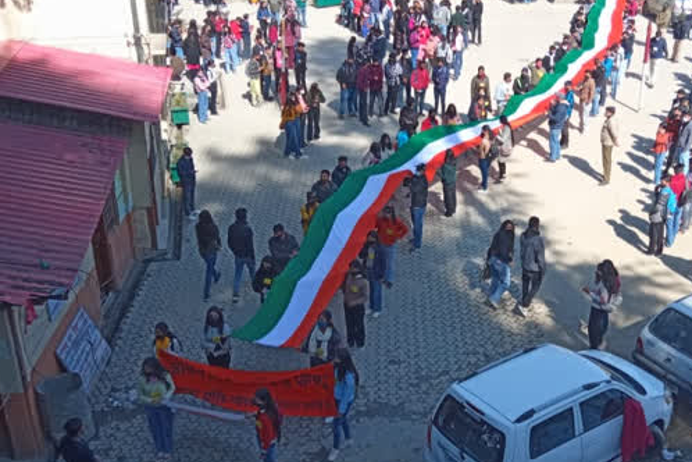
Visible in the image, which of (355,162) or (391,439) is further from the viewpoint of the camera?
(355,162)

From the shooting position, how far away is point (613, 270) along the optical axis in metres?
12.0

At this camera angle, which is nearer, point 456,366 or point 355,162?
point 456,366

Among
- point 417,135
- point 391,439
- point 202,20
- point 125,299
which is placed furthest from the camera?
point 202,20

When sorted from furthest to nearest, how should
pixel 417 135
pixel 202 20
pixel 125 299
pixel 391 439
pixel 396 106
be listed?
pixel 202 20 > pixel 396 106 > pixel 417 135 > pixel 125 299 > pixel 391 439

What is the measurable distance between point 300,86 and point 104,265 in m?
8.75

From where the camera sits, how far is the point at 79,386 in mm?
10852

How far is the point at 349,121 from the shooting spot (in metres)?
21.4

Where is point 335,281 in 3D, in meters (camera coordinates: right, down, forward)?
(-0.14, 0.73, 12.58)

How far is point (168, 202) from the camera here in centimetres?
1766

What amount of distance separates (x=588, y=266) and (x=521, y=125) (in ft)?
18.0

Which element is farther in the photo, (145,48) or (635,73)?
(635,73)

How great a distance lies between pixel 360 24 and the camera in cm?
2714

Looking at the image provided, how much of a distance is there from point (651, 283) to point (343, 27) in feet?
57.7

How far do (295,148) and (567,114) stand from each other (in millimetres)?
6071

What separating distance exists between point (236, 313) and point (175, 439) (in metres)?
2.95

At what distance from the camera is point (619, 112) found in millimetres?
21979

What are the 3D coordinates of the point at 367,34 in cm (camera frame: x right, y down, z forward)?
(65, -592, 2575)

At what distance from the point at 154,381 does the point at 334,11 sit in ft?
75.9

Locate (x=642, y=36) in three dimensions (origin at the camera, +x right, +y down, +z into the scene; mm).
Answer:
(9986, -6530, 28173)

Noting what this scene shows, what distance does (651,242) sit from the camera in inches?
598

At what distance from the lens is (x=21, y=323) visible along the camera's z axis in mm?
10331

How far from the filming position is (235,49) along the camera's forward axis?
2484 cm
